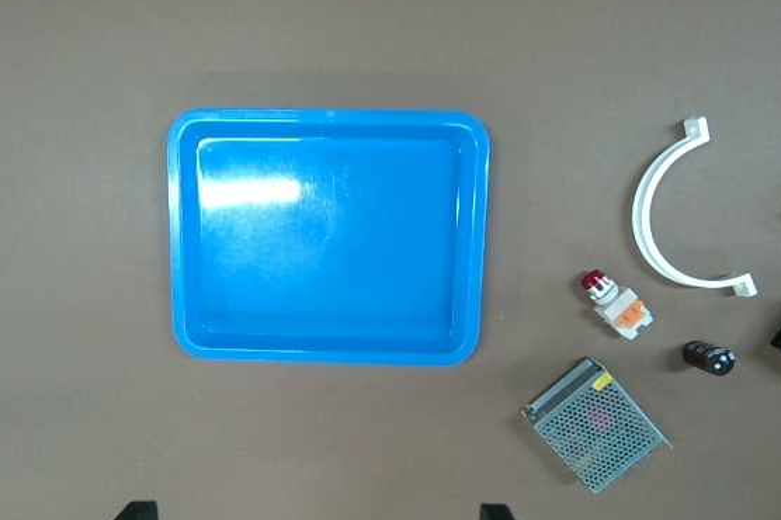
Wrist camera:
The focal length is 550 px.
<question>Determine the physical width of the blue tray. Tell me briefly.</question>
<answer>Edge to edge, the blue tray spans 0.333 m.</answer>
